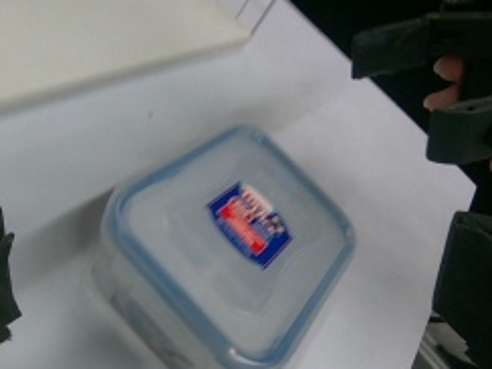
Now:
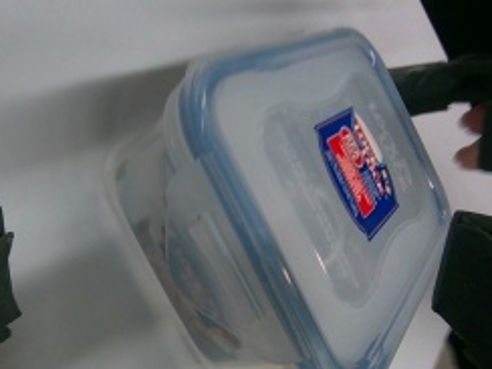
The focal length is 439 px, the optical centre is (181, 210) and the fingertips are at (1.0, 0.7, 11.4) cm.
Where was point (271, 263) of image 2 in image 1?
[182, 302]
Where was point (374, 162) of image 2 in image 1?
[264, 214]
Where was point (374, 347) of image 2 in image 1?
[279, 338]
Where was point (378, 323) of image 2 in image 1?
[281, 322]
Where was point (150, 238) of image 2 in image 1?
[120, 306]
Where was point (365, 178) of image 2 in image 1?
[256, 227]
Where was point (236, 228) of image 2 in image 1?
[154, 287]
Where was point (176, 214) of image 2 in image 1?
[121, 286]
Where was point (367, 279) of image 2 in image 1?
[266, 295]
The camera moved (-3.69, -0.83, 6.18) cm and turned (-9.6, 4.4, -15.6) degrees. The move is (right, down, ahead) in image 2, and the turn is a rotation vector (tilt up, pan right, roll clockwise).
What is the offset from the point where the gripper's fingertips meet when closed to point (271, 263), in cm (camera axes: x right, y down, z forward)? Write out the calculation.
Same point in image 1: (182, 302)
Lens distortion: small
Corrected for the turn = (182, 302) rotated by (9.6, -4.4, 15.6) degrees = (134, 221)
Parallax in x = 134 - 271 = -137 px
Pixels from centre = 134 - 181 = -47 px
Depth = (focal length × move right - pixels from centre × move ahead) / parallax = (439 × (-3.69) - (-47) × 6.18) / (-137) = (-1619.91 - (-290.46)) / (-137) = -1329.45 / (-137) = 9.7 cm
Right of the camera = (x - centre x) × depth / focal length = (271 - 181) × 9.7 / 439 = 2.0 cm
Down from the camera = (y - centre y) × depth / focal length = (263 - 210) × 9.7 / 439 = 1.2 cm
Offset = (right, down, depth) - fingertips = (2.0, 1.2, 9.7) - (1.0, 0.7, 11.4) = (1.0, 0.5, -1.7) cm
Between the fingers? yes
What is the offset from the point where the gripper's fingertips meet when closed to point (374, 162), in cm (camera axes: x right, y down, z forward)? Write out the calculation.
Same point in image 1: (264, 214)
Lens distortion: small
Corrected for the turn = (264, 214) rotated by (9.6, -4.4, 15.6) degrees = (236, 159)
Parallax in x = 236 - 374 = -138 px
Pixels from centre = 236 - 181 = 55 px
Depth = (focal length × move right - pixels from centre × move ahead) / parallax = (439 × (-3.69) - 55 × 6.18) / (-138) = (-1619.91 - 339.9) / (-138) = -1959.81 / (-138) = 14.2 cm
Right of the camera = (x - centre x) × depth / focal length = (374 - 181) × 14.2 / 439 = 6.2 cm
Down from the camera = (y - centre y) × depth / focal length = (162 - 210) × 14.2 / 439 = -1.6 cm
Offset = (right, down, depth) - fingertips = (6.2, -1.6, 14.2) - (1.0, 0.7, 11.4) = (5.2, -2.3, 2.8) cm
Between the fingers? no
